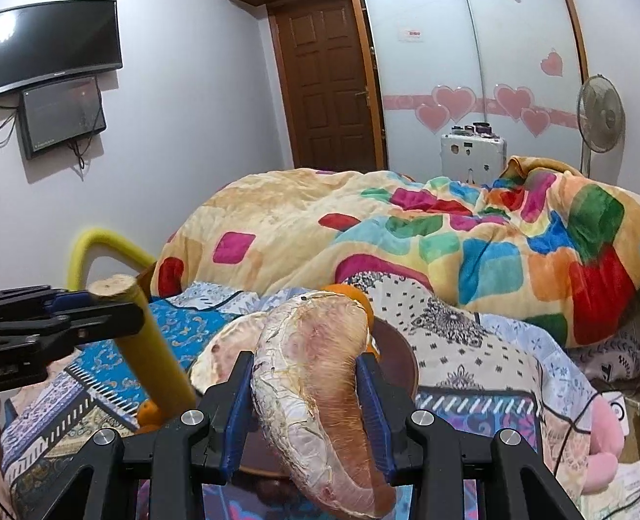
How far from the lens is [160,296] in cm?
69.4

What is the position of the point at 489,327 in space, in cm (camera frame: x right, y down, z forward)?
(24.1, 8.9, 36.9)

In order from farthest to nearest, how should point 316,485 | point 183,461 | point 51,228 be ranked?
1. point 51,228
2. point 316,485
3. point 183,461

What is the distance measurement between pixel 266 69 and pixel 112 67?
1732mm

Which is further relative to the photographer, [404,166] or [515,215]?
[404,166]

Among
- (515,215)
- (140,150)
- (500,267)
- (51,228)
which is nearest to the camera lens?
(500,267)

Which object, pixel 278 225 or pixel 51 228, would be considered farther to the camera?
pixel 51 228

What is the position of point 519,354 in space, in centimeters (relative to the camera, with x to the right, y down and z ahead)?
(19.6, 8.5, 23.5)

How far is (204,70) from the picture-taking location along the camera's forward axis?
5.421ft

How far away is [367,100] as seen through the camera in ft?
7.471

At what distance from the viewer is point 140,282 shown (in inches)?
27.48

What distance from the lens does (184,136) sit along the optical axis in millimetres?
1583

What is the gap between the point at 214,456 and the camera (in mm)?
59

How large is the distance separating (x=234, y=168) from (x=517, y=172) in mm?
1841

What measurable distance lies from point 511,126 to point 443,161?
615 millimetres

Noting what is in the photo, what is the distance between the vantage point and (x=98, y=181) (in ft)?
3.512

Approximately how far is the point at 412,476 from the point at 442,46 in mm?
2111

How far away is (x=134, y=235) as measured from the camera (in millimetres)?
1296

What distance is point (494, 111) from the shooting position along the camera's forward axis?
1498 millimetres

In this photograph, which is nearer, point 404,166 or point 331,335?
point 331,335

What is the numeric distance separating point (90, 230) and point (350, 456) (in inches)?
55.02

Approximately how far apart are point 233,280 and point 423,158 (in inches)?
66.36

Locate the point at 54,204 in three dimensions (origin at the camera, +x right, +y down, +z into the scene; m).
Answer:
(-1.076, -0.262, 0.862)
